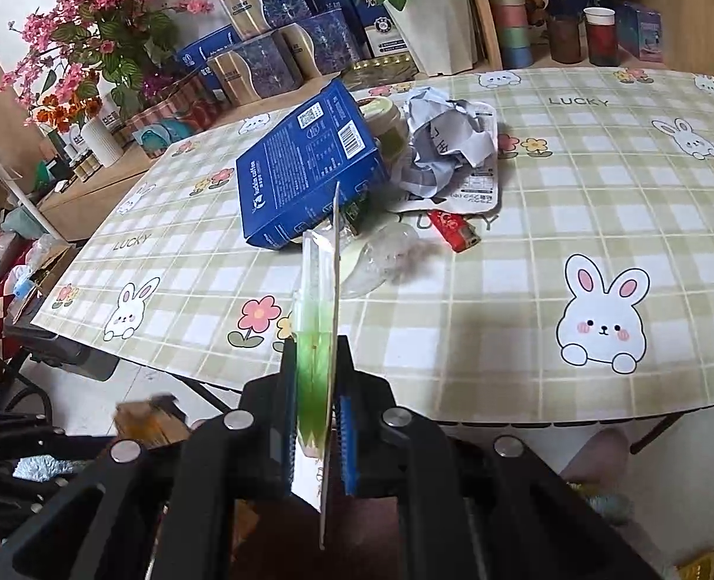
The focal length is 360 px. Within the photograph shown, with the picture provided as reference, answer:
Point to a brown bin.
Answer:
[314, 579]

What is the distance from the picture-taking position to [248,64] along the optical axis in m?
0.766

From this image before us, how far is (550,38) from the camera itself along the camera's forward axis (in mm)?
511

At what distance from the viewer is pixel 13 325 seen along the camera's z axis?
3.033ft

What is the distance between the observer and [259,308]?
12.51 inches

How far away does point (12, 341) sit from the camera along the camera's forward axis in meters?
1.006

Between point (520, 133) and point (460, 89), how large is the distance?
0.170 m

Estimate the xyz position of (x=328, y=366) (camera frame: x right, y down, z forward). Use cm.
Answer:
(-0.8, 2.2, 10.4)

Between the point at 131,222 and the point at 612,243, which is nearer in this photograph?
the point at 612,243

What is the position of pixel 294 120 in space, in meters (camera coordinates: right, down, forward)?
(-0.062, -0.173, 0.339)

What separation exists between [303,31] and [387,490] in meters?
0.936

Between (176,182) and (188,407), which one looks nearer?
(176,182)

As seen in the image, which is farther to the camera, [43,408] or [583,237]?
[43,408]

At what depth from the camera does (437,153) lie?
0.308 meters

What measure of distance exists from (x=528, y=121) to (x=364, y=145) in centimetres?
25.1

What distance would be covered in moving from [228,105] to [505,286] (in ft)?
3.259

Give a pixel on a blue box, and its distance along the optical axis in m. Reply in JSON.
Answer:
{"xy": [308, 172], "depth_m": 0.309}

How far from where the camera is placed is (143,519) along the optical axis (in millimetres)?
55

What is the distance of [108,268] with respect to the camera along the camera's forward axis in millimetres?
466
